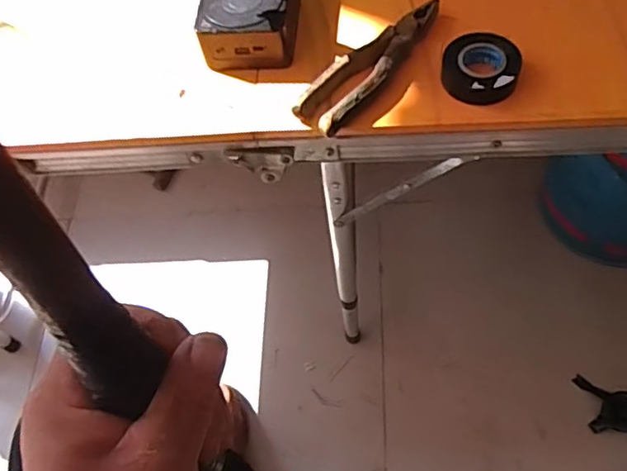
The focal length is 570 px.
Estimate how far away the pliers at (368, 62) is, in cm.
47.5
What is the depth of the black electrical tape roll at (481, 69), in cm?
46.3
